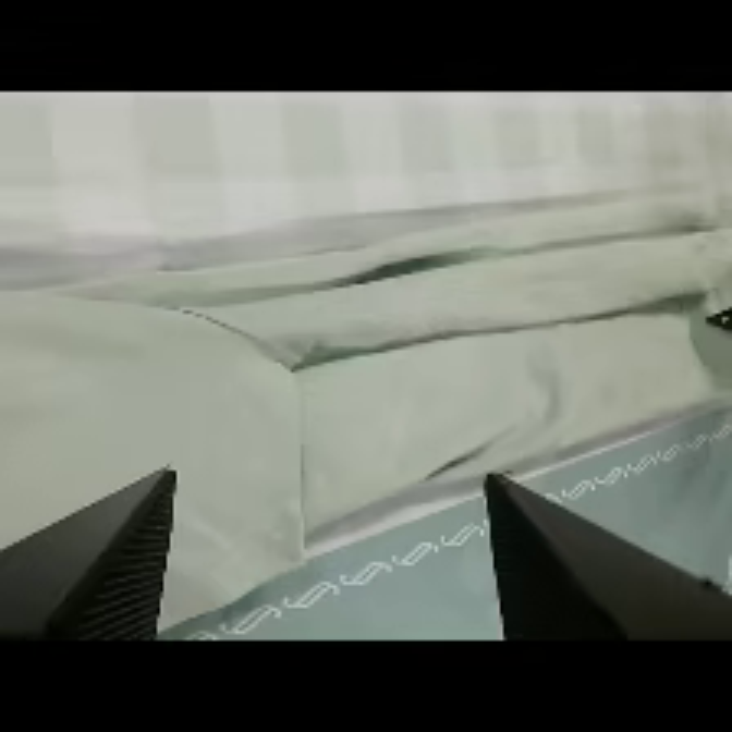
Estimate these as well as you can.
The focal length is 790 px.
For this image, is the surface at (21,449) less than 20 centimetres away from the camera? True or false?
false
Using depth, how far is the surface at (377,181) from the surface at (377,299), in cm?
6.6 centimetres
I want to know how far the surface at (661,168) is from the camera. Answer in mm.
576 millimetres
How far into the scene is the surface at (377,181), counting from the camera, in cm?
43.2 centimetres
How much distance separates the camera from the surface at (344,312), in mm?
412 millimetres
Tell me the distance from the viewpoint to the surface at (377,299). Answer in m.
0.425 metres
